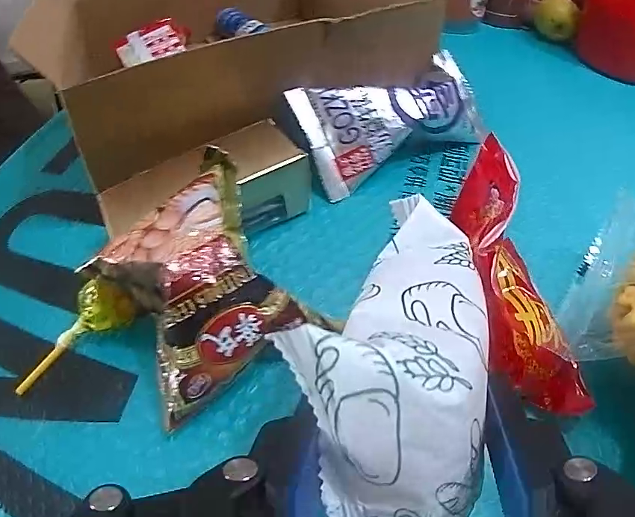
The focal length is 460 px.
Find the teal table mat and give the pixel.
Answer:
(595, 146)

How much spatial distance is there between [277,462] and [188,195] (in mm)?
117

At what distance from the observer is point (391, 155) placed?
27.4cm

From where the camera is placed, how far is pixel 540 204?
0.240 meters

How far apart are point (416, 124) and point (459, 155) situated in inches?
1.86

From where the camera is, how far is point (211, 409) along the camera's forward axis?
0.174m

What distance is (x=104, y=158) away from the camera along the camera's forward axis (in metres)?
0.221

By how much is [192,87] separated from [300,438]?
0.184m

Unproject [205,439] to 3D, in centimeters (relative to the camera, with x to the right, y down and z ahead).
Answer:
(-4.6, 6.9, 16.5)

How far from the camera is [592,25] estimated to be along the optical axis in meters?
0.350

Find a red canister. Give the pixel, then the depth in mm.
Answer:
(632, 4), 298 mm

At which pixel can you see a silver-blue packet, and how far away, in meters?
[378,123], 0.241 meters

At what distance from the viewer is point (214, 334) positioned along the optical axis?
15.7cm

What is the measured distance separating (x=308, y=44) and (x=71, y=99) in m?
0.125

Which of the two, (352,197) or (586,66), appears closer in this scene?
(352,197)

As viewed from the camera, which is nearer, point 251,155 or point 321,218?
point 251,155

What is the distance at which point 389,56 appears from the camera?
0.835 ft

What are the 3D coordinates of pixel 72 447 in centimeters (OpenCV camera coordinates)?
(-10.7, 7.7, 16.3)

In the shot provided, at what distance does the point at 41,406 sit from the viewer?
17.6 centimetres

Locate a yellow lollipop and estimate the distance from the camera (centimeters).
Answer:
(87, 325), 18.9 centimeters

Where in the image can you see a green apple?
(557, 16)

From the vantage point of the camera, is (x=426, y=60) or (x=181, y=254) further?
(x=426, y=60)

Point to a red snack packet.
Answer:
(520, 310)
